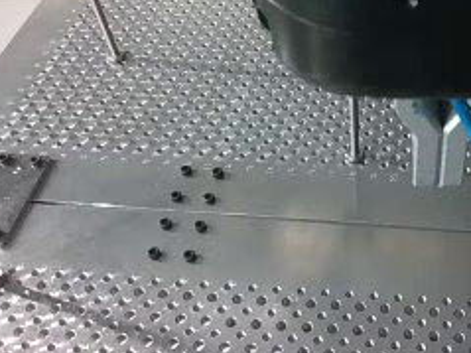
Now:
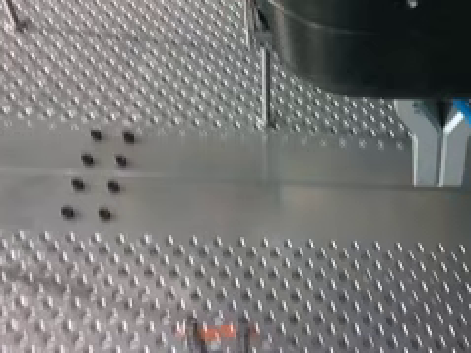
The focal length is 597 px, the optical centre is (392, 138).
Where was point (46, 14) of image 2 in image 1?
[145, 47]
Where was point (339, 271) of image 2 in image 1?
[430, 330]
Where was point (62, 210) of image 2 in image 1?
[149, 250]
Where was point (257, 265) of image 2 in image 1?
[341, 318]
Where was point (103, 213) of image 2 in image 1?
[189, 255]
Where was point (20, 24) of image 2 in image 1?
[121, 57]
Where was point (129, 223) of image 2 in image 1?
[214, 266]
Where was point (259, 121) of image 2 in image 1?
[347, 156]
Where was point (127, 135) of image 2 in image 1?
[216, 170]
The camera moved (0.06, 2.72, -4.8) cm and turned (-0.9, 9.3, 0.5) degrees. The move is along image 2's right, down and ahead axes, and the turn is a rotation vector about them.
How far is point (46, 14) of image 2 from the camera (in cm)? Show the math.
In image 1: (145, 47)
Lens distortion: small
With the camera's turn undone = (145, 47) rotated by (0.9, -9.3, -0.5) degrees = (20, 32)
Shift in x = 20 - 46 = -26 px
Pixels from centre = 20 - 392 = -372 px
Depth = (focal length * move right - pixels from centre * move ahead) / shift = (597 * 0.06 - (-372) * (-4.8)) / (-26) = (35.82 - 1785.6) / (-26) = -1749.78 / (-26) = 67.3 cm
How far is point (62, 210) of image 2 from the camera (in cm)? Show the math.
In image 1: (149, 250)
Lens distortion: small
With the camera's turn undone = (149, 250) rotated by (0.9, -9.3, -0.5) degrees = (29, 252)
Shift in y = 252 - 210 = 42 px
Pixels from centre = 252 - 138 = 114 px
Depth = (focal length * move down - pixels from centre * move ahead) / shift = (597 * 2.72 - 114 * (-4.8)) / 42 = (1623.84 - (-547.2)) / 42 = 2171.04 / 42 = 51.7 cm
